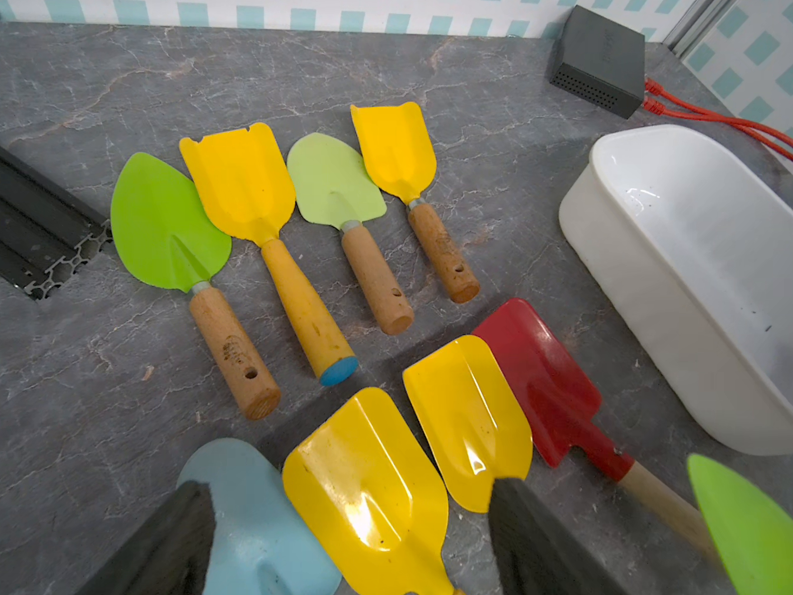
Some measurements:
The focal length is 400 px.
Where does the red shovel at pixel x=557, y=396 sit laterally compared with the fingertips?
Right: 14.3cm.
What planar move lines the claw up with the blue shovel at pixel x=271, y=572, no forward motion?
Left: 3.7cm, down: 12.0cm.
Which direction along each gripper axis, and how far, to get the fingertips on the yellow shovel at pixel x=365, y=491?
Right: 1.1cm, down: 10.6cm, forward: 8.1cm.
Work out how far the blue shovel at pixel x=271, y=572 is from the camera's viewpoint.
Roughly 19.4cm.
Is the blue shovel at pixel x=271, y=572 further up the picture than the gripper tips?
No.
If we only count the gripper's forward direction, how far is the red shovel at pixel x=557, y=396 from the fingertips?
Roughly 14.2cm.
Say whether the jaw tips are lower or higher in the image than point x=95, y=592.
Higher.
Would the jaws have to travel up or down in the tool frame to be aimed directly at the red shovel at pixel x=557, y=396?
Down.
